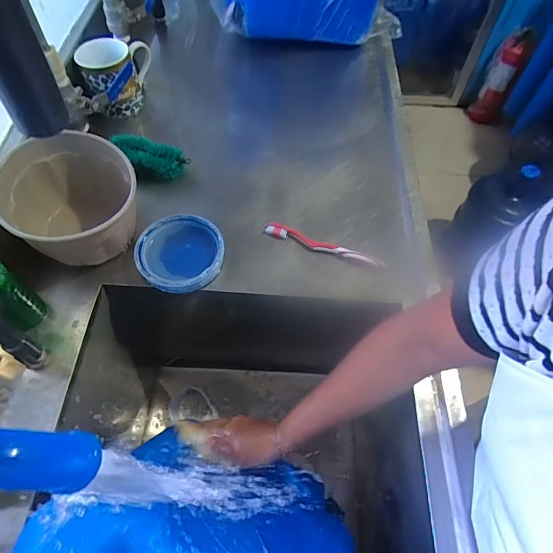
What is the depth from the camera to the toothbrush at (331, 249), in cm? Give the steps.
Edge pixels: (265, 226), (380, 267)
Physical span parallel to the image plane ~ 18.2 cm
Span in the image = sqrt((380 - 265)**2 + (267 - 226)**2) = 122 px
Focal length ~ 380 px
Depth = focal length * physical span / span in the image = 380 * 18.2 / 122 = 56.7 cm
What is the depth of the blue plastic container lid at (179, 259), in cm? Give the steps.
Edge pixels: (133, 252), (225, 252)
Physical span parallel to the image plane ~ 13.0 cm
Span in the image = 225 - 133 = 92 px
Depth = focal length * physical span / span in the image = 380 * 13.0 / 92 = 53.7 cm
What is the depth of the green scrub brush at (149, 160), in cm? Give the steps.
Edge pixels: (109, 139), (188, 164)
Physical span parallel to the image plane ~ 13.5 cm
Span in the image = sqrt((188 - 109)**2 + (164 - 139)**2) = 83 px
Depth = focal length * physical span / span in the image = 380 * 13.5 / 83 = 61.8 cm
